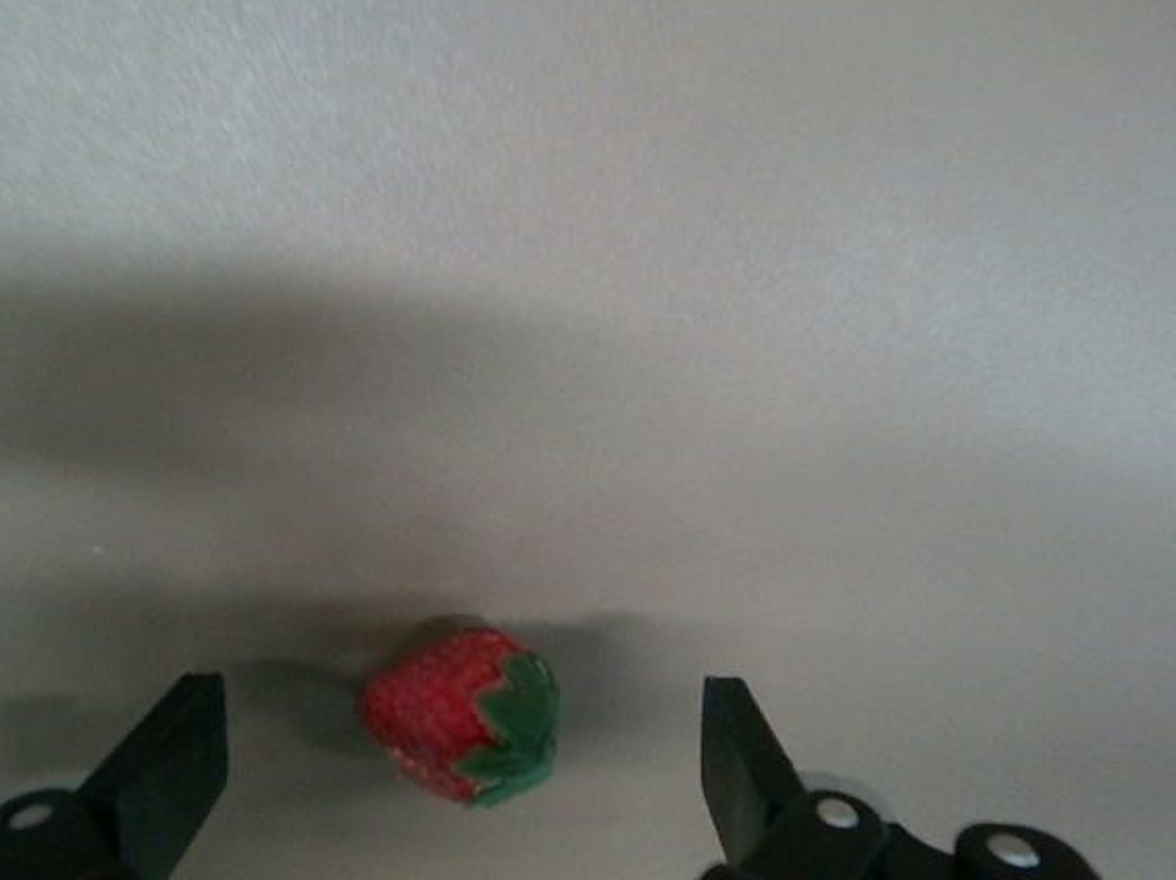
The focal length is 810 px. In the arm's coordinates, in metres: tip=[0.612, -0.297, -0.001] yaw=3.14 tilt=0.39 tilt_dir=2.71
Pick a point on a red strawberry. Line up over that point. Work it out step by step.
Red strawberry: pixel (461, 714)
Where the gripper would land: (465, 694)
Error right in the picture ≈ -0.005 m
Error up in the picture ≈ 0.009 m (as if seen from straight overhead; perspective puts the point's pixel below the landing spot)
Picture right, in the arm's axes = (cos(yaw), sin(yaw)) = (cos(3.14), sin(3.14)) = (-1.000, 0.002)
Picture up, in the arm's axes = (-sin(yaw), cos(yaw)) = (-0.002, -1.000)
Move = error right * picture right + error up * picture up = -0.005 * (-1.000, 0.002) + 0.009 * (-0.002, -1.000) = (0.005, -0.009) m
Goal = tip + move = (0.612, -0.297) + (0.005, -0.009) = (0.617, -0.306) m
Length of the move = sqrt(0.005^2 + (-0.009)^2) = 0.010 m
Lined up already (within 0.02 m)? 0.010 < 0.02, so yes
